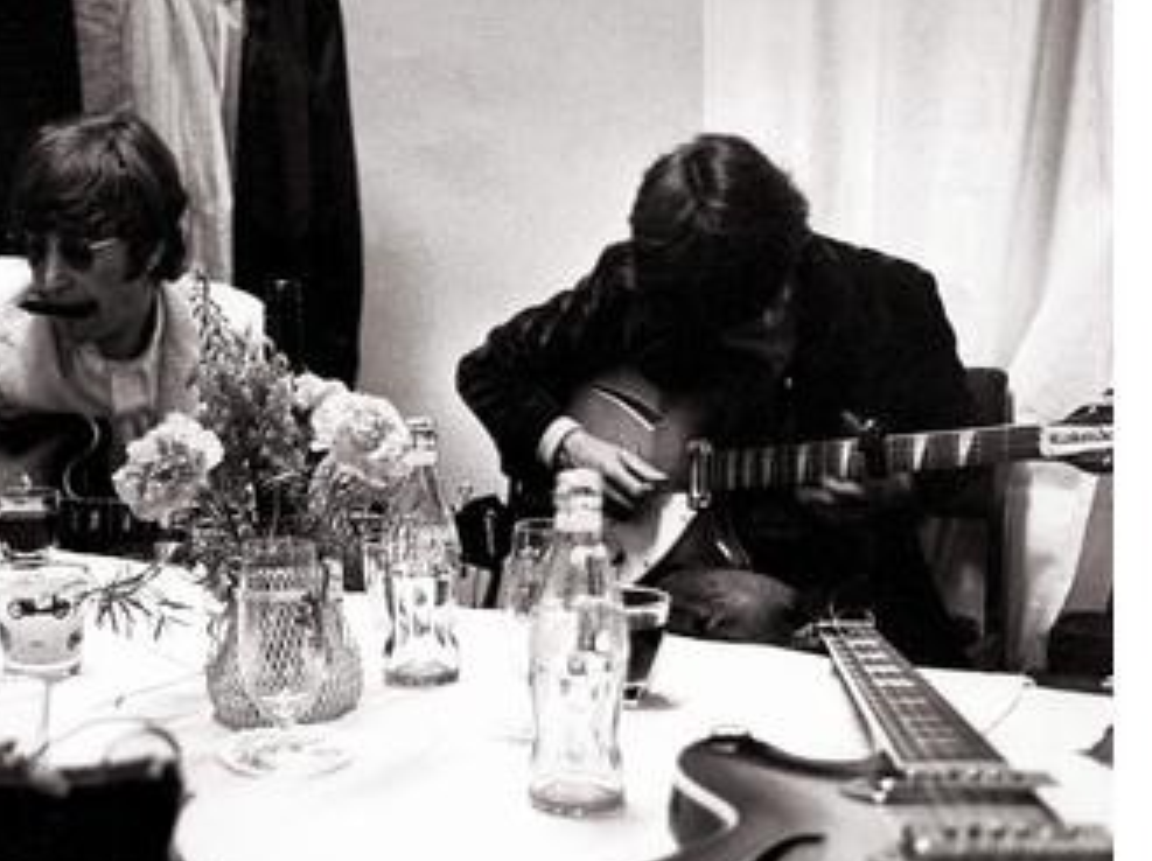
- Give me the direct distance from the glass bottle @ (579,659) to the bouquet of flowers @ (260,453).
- 0.253 meters
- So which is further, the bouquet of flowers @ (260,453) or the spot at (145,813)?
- the bouquet of flowers @ (260,453)
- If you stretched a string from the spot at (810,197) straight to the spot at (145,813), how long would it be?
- 0.881 meters
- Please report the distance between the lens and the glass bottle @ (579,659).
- 1.099 meters
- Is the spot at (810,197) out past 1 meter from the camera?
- yes
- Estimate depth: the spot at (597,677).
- 1.089 meters
